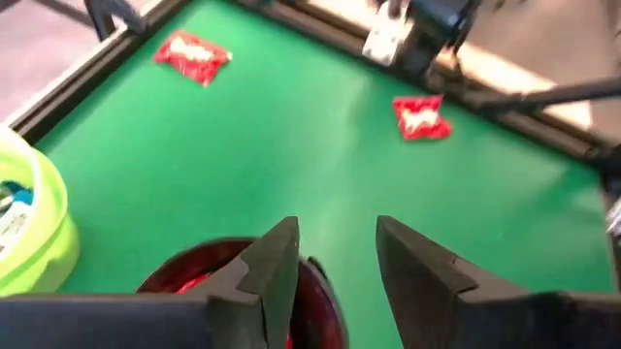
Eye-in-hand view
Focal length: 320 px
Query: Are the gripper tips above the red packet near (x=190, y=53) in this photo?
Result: no
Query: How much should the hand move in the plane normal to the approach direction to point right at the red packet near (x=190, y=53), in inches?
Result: 7.1 to the left, 2.7 up
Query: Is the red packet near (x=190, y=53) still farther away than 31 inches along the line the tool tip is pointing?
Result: no
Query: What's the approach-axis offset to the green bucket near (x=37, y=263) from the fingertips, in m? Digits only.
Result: 0.082
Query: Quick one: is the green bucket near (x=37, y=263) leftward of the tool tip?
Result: yes
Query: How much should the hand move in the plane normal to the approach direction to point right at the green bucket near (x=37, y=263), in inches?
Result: 7.8 to the left, 2.8 down
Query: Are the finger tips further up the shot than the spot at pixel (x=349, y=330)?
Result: yes
